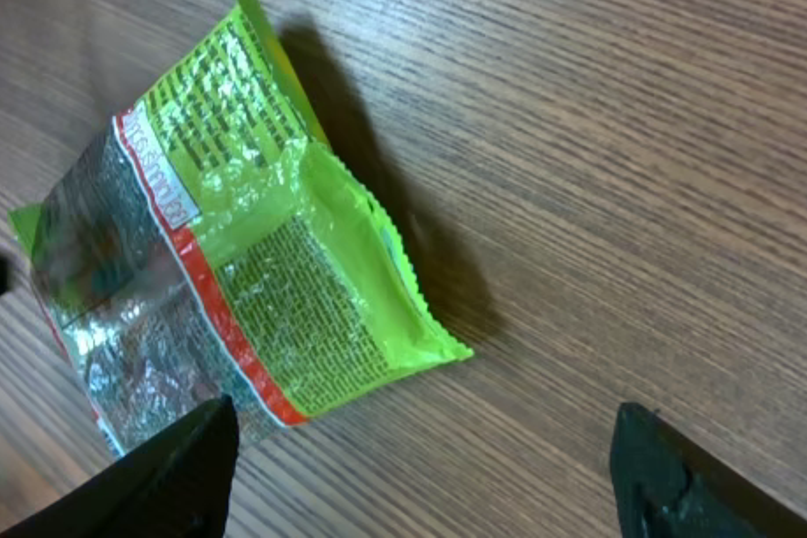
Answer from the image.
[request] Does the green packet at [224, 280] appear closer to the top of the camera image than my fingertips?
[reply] yes
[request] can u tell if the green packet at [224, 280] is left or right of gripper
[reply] left
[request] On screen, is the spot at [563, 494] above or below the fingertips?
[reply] below
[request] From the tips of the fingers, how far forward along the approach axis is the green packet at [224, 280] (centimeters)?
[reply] roughly 9 centimeters
